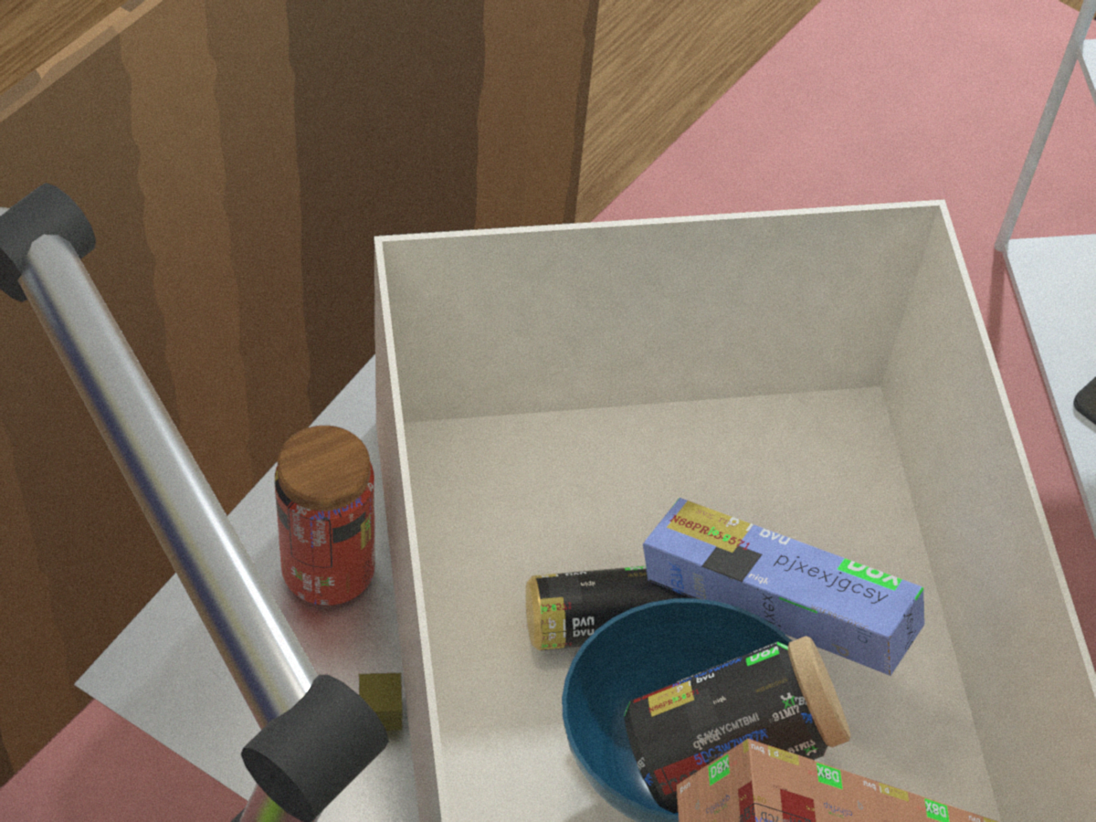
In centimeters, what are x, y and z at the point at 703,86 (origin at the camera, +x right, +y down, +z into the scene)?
(21.5, -44.8, 291.1)

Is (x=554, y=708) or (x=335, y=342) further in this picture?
(x=335, y=342)

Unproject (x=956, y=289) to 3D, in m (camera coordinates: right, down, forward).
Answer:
(0.282, -0.083, 1.453)

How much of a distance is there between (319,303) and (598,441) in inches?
26.27

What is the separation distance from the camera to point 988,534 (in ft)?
4.67

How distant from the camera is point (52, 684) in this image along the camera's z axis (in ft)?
7.14

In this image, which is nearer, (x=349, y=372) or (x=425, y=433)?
(x=425, y=433)

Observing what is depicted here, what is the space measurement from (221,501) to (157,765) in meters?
0.85

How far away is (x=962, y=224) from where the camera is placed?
1759 millimetres

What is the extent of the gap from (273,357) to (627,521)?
0.72 metres

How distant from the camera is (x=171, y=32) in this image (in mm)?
1704

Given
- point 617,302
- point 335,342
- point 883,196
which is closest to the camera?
point 617,302

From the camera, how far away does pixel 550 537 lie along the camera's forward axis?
5.096 ft

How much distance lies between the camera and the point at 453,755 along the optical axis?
144.7cm

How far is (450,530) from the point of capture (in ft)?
5.09

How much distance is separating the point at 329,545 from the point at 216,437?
0.76m

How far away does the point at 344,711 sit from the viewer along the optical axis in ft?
3.56
